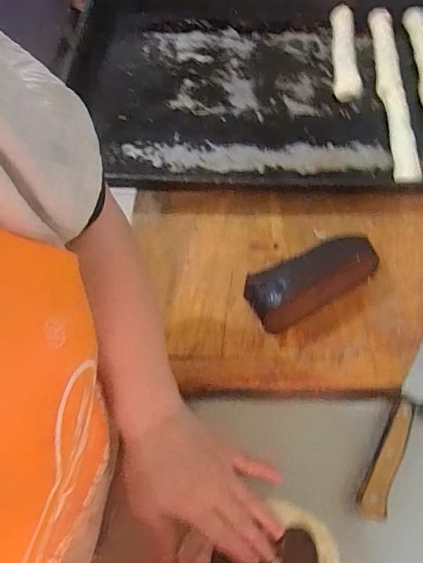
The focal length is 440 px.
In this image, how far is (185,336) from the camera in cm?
51.8

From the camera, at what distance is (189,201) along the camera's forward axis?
0.606 metres

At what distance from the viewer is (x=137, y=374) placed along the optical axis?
40.3cm

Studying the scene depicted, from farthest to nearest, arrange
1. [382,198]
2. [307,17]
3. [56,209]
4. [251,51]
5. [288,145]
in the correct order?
[307,17], [251,51], [288,145], [382,198], [56,209]

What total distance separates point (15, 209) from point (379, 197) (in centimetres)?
46.6

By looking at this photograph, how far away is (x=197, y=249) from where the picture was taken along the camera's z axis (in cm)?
57.4

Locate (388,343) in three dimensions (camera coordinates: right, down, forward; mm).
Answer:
(205, 70, 490)

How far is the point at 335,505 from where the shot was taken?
1.633ft

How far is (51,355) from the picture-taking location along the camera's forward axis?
0.255 meters

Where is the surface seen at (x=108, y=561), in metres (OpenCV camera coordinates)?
(-0.098, 0.279, 0.485)

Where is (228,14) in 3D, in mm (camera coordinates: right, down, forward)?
(41, -560, 888)

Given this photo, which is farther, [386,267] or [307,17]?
[307,17]

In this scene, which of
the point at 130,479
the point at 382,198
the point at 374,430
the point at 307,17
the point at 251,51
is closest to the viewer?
the point at 130,479

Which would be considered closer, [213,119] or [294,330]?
[294,330]

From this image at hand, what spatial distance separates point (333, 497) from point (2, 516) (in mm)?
383

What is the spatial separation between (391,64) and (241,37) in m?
0.268

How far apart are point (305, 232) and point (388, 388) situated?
214mm

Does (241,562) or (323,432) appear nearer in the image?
(241,562)

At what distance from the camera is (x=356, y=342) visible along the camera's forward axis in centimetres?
49.5

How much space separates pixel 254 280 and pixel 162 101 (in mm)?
368

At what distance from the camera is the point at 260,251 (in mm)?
564

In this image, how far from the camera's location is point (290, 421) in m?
0.531

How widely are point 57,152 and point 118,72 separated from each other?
20.89 inches
